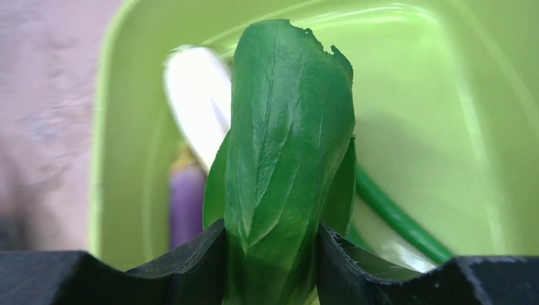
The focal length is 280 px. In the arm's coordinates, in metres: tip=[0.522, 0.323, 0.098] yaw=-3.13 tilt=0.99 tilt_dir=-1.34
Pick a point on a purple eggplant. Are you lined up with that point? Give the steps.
Purple eggplant: pixel (187, 178)
Going straight down, the gripper lands at: (299, 221)
Error right in the picture: about -0.087 m
Error up in the picture: about 0.034 m
Picture right, in the arm's axes = (cos(yaw), sin(yaw)) = (cos(-3.13), sin(-3.13)) = (-1.000, -0.012)
Picture up, in the arm's axes = (-sin(yaw), cos(yaw)) = (0.012, -1.000)
Move = error right * picture right + error up * picture up = -0.087 * (-1.000, -0.012) + 0.034 * (0.012, -1.000) = (0.087, -0.033) m
Target = tip + move = (0.522, 0.323) + (0.087, -0.033) = (0.609, 0.290) m
Length of the move = sqrt(0.087^2 + (-0.033)^2) = 0.093 m
Lined up (within 0.02 m)? 0.093 >= 0.02, so no
